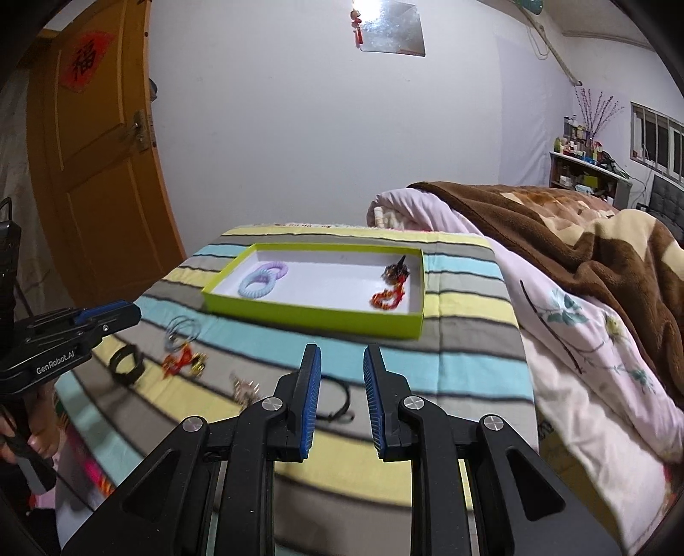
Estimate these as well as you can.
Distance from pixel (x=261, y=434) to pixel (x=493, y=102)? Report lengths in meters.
2.00 m
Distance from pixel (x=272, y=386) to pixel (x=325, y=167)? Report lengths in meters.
1.27 m
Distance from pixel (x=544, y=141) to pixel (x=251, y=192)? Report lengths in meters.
2.24 m
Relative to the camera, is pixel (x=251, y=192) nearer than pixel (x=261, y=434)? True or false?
False
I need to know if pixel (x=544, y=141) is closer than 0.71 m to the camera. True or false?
False
